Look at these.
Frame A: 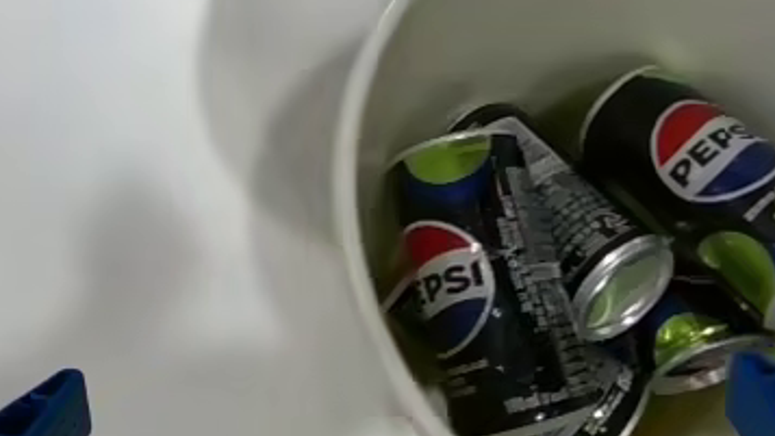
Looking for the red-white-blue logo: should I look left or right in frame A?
Right
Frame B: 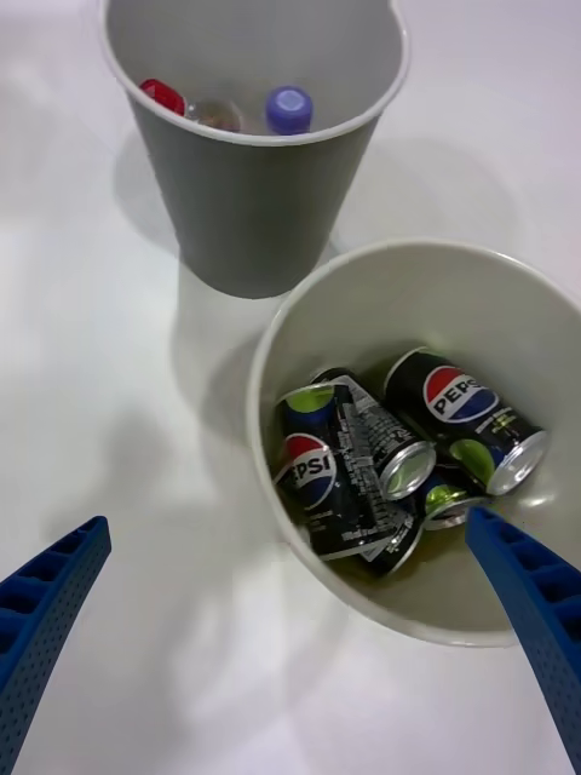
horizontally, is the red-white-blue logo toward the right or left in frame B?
Right
